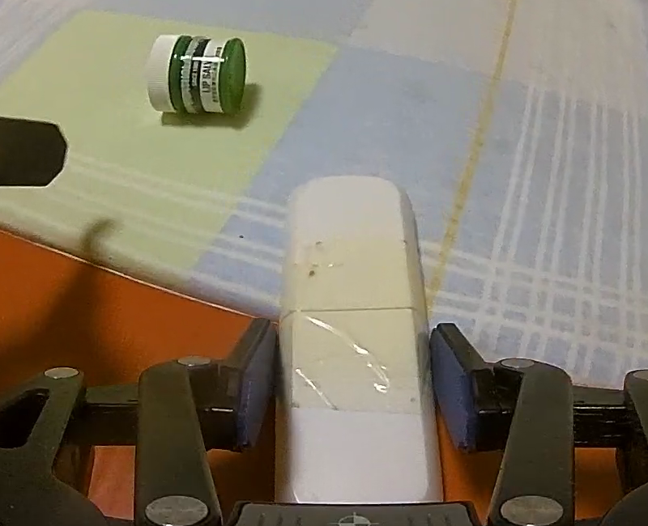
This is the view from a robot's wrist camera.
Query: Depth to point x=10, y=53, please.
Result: 26.9 centimetres
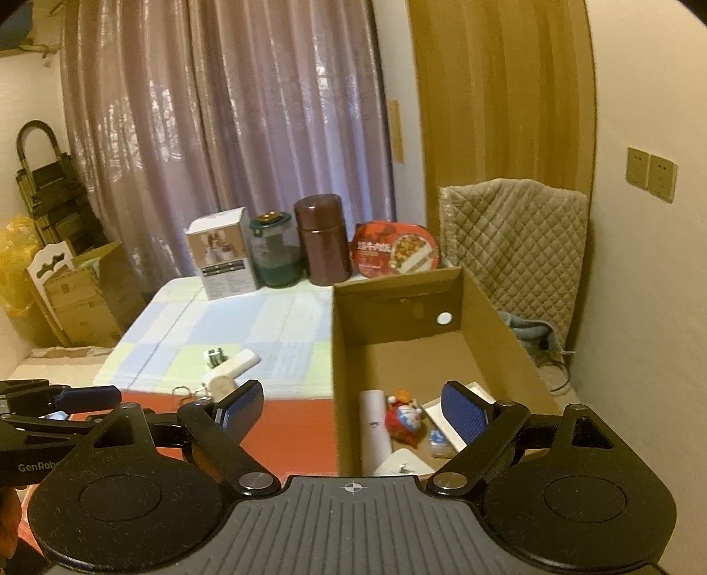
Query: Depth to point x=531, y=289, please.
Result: 79.6 centimetres
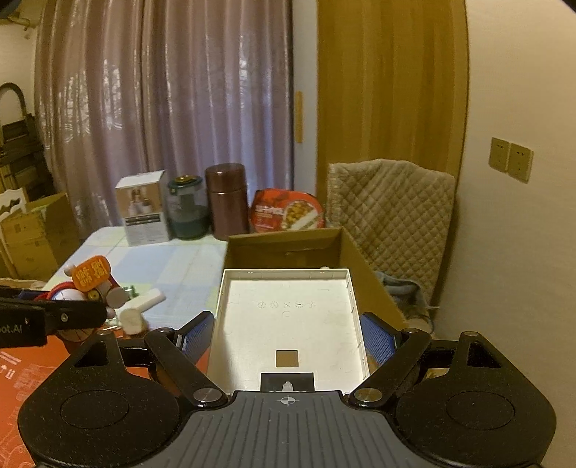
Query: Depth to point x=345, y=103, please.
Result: 69.9 centimetres
